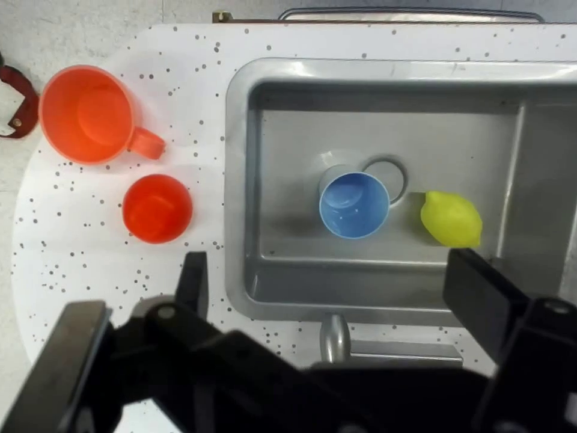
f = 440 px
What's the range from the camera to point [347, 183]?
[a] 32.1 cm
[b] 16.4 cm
a
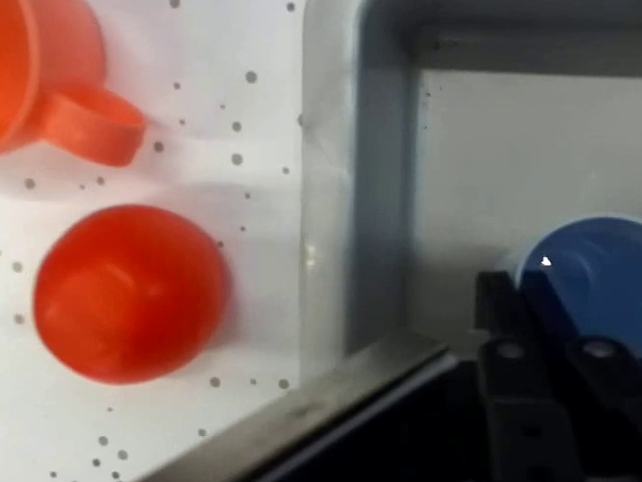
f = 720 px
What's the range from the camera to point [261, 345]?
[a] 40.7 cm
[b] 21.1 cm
b
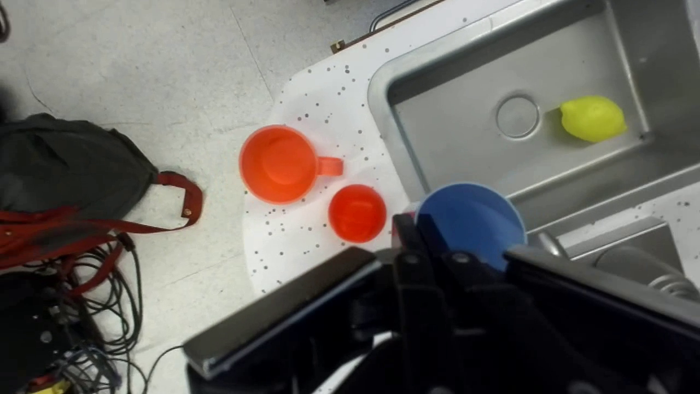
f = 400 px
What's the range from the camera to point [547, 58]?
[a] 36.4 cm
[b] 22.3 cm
a
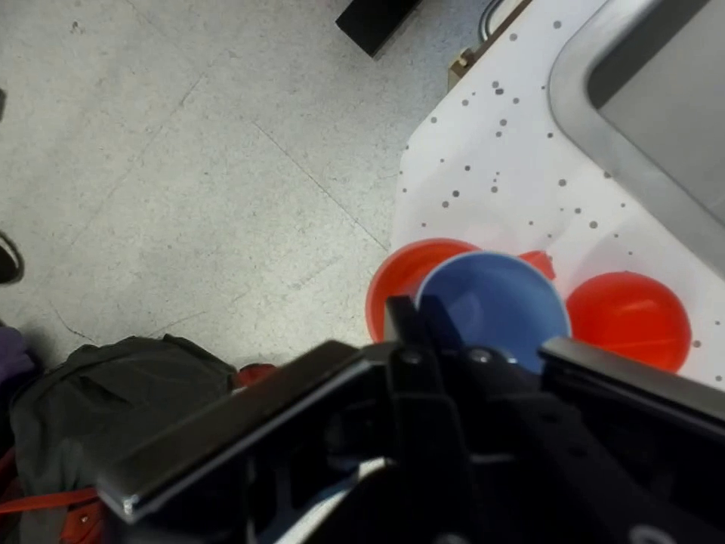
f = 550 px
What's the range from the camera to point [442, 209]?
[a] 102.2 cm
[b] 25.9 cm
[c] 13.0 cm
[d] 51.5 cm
b
